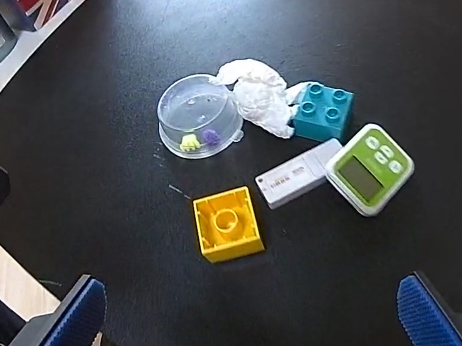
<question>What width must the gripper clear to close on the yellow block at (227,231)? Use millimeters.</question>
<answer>Roughly 32 mm</answer>
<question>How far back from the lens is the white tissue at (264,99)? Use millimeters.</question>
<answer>Roughly 227 mm</answer>
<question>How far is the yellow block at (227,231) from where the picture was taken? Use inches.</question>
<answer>Roughly 7.5 in</answer>
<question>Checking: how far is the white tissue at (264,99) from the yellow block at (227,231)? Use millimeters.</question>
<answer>Roughly 88 mm</answer>
